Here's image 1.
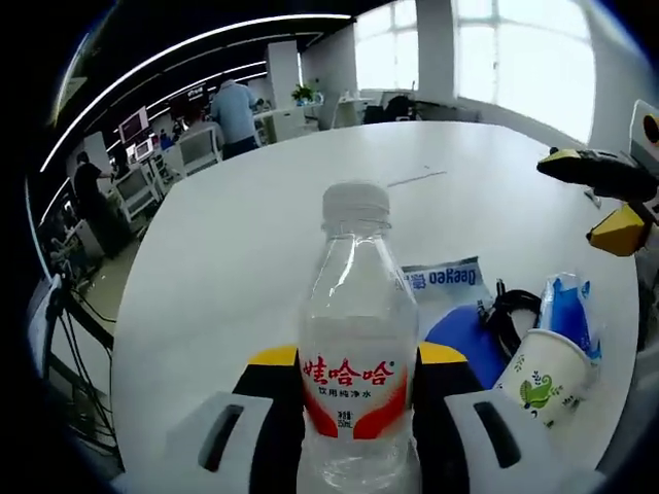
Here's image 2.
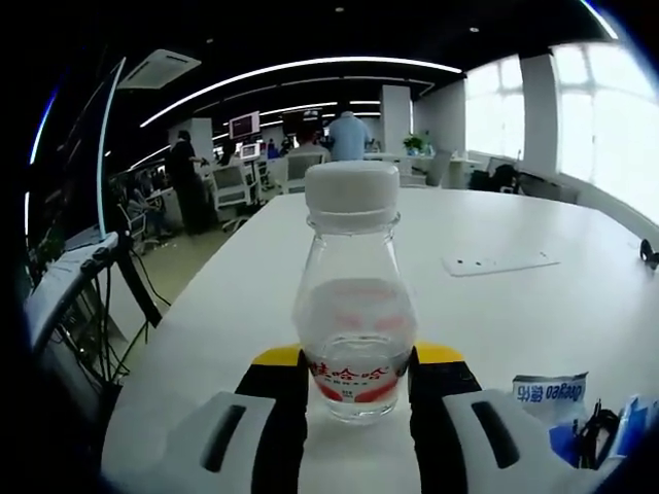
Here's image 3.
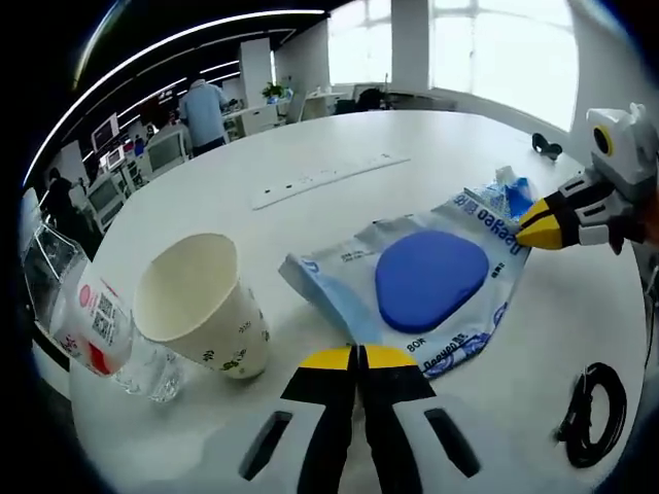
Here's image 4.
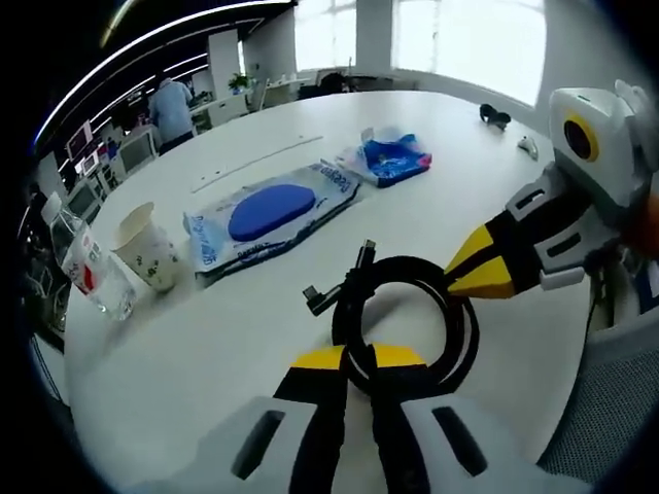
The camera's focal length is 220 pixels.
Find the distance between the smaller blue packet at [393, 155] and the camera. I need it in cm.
approximately 31.7 cm
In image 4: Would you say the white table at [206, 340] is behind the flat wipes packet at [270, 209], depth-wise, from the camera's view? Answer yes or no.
no
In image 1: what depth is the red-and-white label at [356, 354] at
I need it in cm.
approximately 7.3 cm
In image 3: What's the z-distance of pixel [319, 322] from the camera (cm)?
approximately 15.4 cm
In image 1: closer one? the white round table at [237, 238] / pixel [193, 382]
pixel [193, 382]
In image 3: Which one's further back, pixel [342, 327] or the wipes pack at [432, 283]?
the wipes pack at [432, 283]
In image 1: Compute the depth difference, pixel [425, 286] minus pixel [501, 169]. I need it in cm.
approximately -28.0 cm
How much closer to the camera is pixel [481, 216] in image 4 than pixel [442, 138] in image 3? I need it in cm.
26.8 cm
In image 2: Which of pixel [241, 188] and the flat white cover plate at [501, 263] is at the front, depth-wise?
the flat white cover plate at [501, 263]
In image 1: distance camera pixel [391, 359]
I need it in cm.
approximately 7.4 cm
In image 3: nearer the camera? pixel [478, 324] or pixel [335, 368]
pixel [335, 368]
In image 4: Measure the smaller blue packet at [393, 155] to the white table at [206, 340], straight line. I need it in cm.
approximately 34.5 cm
